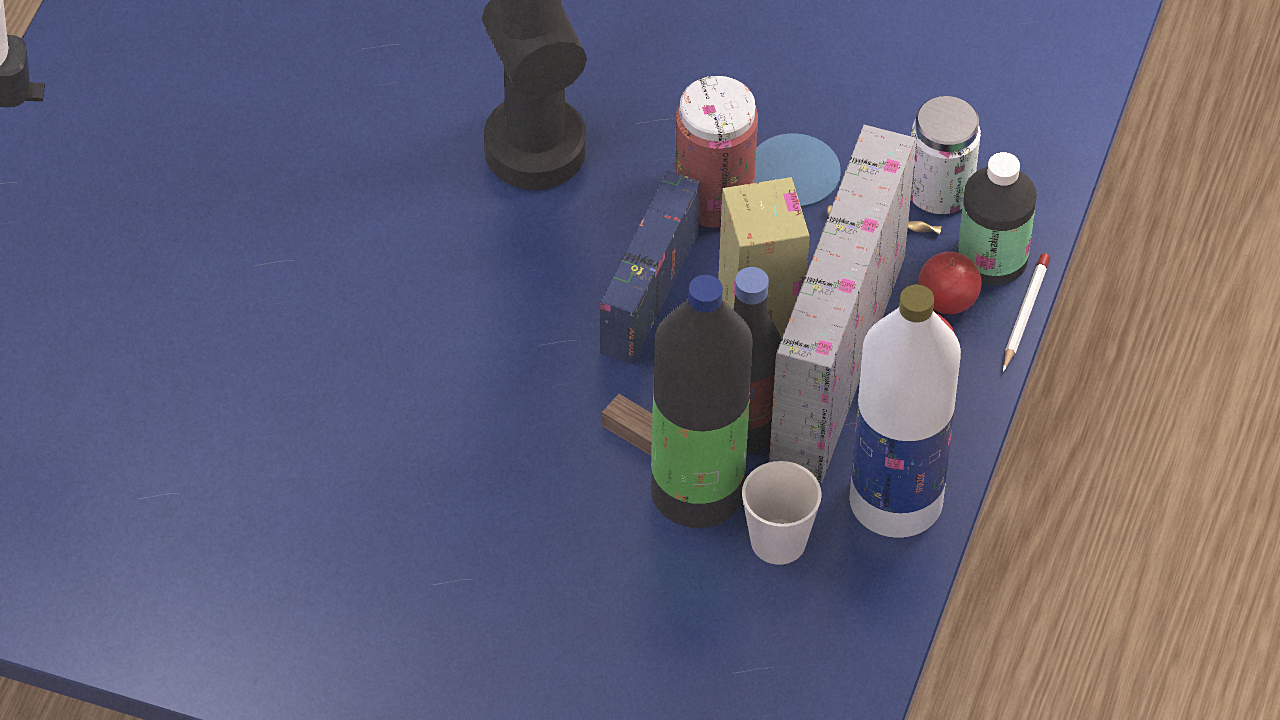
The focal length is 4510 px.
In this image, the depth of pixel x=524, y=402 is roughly 4.29 meters.
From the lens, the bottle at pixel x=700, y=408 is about 4.05 meters away.
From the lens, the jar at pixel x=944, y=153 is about 4.35 meters away.
